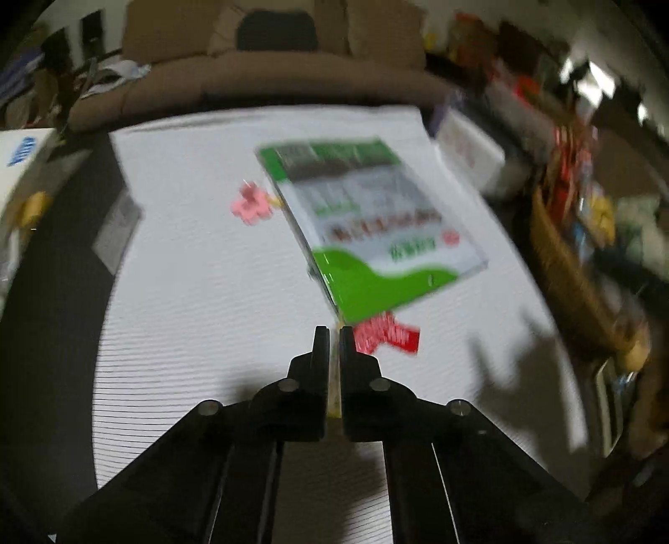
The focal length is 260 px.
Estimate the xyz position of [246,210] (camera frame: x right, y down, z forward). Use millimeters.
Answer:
(-91, -65, 264)

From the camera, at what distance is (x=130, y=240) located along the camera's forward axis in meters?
0.22

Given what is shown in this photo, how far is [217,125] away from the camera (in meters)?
0.36

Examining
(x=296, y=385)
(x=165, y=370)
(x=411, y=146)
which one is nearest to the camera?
(x=296, y=385)

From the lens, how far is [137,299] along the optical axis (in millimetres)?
188

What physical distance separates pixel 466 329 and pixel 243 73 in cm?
97.2

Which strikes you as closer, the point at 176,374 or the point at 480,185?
the point at 176,374

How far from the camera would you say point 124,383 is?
0.14 metres

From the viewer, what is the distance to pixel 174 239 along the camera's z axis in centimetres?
23.1

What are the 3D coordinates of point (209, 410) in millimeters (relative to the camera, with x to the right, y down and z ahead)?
(-38, 43, 65)

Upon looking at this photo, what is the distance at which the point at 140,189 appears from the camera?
26.2cm

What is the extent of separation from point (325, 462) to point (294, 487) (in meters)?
0.03

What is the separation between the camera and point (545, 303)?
0.899 ft

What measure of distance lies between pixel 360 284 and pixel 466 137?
347mm

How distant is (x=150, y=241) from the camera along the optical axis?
224mm

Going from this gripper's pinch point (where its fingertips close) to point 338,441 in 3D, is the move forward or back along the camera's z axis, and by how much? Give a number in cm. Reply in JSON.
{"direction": "forward", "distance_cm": 2.9}

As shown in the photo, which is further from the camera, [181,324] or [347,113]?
[347,113]

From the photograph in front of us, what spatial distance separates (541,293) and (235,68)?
107.6 cm

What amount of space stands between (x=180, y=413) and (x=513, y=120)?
2.059 ft

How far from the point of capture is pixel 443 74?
1098 mm

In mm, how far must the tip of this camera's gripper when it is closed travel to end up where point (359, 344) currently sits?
83

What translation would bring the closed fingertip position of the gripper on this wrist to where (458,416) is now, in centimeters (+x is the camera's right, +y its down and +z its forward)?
(3.9, 1.0, -6.7)

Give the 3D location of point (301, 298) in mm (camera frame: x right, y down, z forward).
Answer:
(-26, 23, 222)

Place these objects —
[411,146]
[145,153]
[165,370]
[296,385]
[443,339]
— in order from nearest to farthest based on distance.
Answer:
[296,385] → [165,370] → [443,339] → [145,153] → [411,146]

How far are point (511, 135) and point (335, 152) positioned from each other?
29.4cm

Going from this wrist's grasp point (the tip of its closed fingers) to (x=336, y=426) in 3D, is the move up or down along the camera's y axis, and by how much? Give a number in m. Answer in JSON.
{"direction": "down", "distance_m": 0.080}
